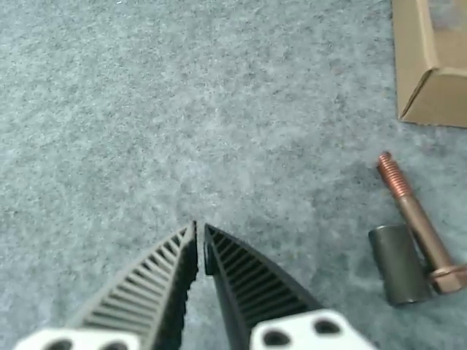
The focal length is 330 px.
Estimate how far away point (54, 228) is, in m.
0.181
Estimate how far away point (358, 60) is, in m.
0.200
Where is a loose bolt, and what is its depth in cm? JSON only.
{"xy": [414, 219], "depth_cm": 15.6}
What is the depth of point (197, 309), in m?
0.158
